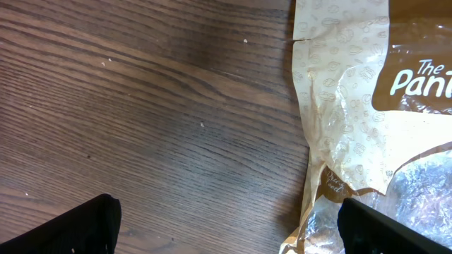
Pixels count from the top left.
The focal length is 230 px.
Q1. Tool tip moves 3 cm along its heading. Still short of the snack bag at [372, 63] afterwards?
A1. Yes.

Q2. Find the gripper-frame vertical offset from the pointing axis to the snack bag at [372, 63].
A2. Up 5.1 cm.

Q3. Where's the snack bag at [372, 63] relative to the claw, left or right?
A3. right

